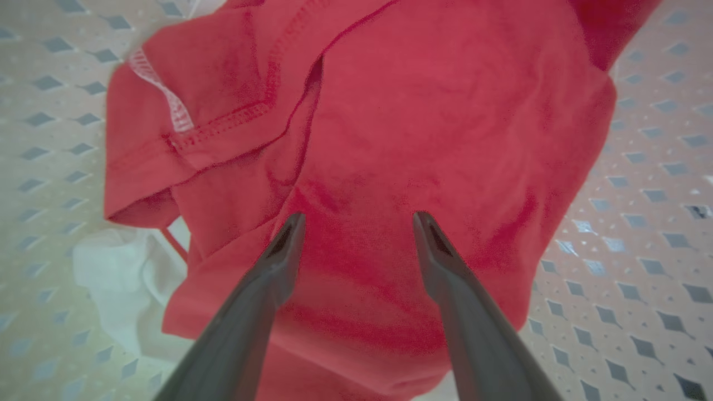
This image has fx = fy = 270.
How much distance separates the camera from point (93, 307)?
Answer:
0.137 m.
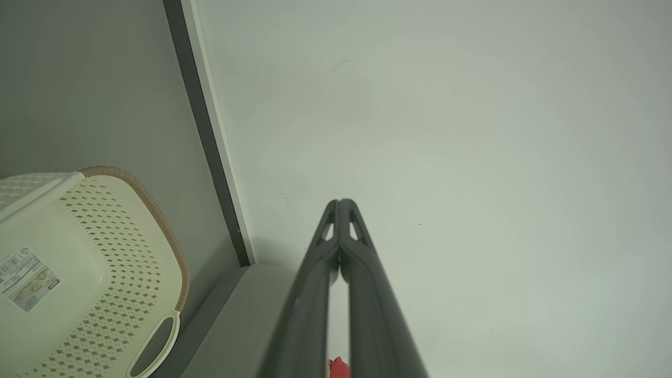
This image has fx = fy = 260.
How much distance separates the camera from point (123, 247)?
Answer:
0.456 m.
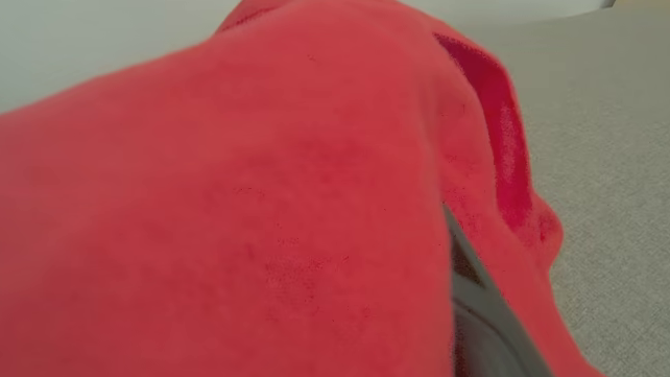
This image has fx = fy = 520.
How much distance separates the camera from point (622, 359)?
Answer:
0.217 m.
